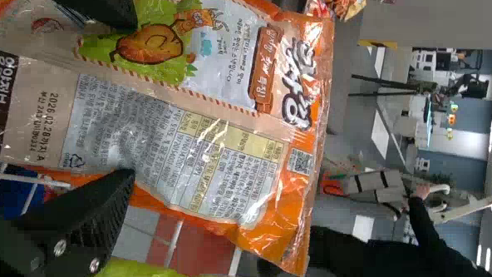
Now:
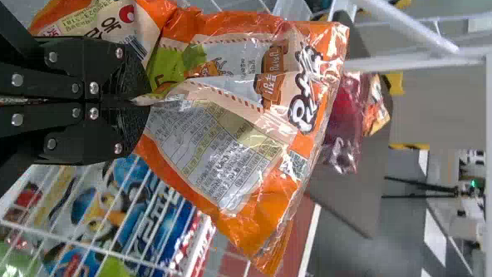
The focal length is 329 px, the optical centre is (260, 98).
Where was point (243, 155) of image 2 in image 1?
moved
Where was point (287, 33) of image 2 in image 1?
moved
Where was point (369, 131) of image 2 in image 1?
[345, 15]
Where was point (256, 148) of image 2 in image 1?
moved
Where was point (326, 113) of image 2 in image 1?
moved
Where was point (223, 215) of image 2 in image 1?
moved
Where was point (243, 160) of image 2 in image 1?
moved
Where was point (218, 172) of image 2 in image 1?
moved
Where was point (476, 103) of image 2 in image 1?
out of view
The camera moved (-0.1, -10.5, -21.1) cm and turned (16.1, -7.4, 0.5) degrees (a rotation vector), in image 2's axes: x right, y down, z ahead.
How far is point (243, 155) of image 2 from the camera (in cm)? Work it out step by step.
In image 1: it moved, so can't triangulate
Depth ≈ 16.0 cm
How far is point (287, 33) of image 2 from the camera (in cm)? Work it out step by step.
In image 1: it moved, so can't triangulate
Depth ≈ 18.9 cm
